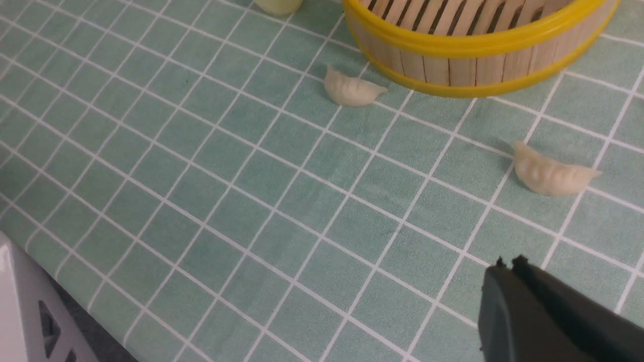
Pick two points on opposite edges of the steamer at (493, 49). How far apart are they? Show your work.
Real span ≈ 17.3 cm
Endpoints: (360, 49), (588, 49)
Span in the image = 588 − 360 = 228 px
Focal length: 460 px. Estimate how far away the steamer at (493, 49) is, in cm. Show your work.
Depth = focal length × real span / span in the image = 460 × 17.3 / 228 = 34.9 cm
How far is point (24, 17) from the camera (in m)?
0.57
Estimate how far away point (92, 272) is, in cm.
40.5
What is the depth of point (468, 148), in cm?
35.0
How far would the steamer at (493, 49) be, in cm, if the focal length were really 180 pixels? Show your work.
Depth = focal length × real span / span in the image = 180 × 17.3 / 228 = 13.7 cm
